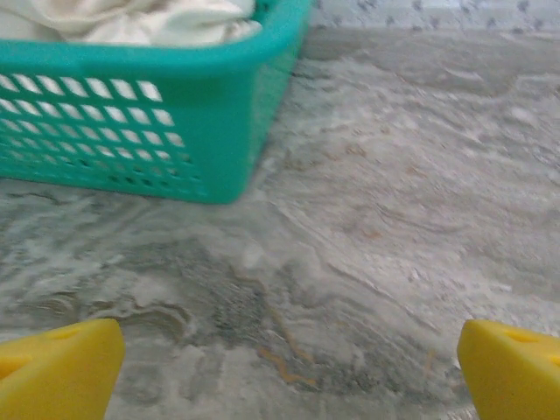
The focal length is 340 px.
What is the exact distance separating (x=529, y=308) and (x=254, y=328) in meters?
0.127

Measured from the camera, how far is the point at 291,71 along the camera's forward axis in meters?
0.316

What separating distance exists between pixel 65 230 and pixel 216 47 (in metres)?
0.153

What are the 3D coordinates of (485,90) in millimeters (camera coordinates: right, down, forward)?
(171, -102, 289)

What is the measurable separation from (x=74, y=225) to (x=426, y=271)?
0.198m

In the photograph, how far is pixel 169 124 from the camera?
0.471 feet

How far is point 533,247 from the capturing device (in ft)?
0.588

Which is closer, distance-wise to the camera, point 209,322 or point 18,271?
point 209,322

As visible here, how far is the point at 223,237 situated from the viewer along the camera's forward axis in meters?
0.190

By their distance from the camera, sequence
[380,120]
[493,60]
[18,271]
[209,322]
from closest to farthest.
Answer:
[209,322], [18,271], [380,120], [493,60]

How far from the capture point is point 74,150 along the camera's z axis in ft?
0.580

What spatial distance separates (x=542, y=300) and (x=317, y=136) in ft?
0.538

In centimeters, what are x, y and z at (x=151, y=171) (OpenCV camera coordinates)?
(-7.1, -2.1, 18.3)

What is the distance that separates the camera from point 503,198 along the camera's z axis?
20.4cm

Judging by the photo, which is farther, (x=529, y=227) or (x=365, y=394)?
(x=529, y=227)

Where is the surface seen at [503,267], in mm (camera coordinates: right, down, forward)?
(111, 29, 172)

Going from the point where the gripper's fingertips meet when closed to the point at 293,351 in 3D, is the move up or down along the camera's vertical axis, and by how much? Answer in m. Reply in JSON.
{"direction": "down", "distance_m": 0.026}

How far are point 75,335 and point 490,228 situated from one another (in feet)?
0.647

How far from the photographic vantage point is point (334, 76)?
31.1cm

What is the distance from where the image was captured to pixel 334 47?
0.355 m

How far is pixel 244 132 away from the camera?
15.6cm

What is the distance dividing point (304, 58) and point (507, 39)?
0.714ft

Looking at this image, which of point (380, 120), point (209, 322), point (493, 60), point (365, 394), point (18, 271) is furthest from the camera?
point (493, 60)

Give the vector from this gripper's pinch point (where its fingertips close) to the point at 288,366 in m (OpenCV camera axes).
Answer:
(0.000, 0.030, 0.050)

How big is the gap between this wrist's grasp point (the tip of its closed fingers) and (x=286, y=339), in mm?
62

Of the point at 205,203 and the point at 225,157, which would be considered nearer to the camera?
the point at 225,157

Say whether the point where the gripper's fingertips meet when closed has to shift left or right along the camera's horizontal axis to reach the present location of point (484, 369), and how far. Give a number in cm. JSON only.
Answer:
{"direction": "right", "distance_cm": 4.7}
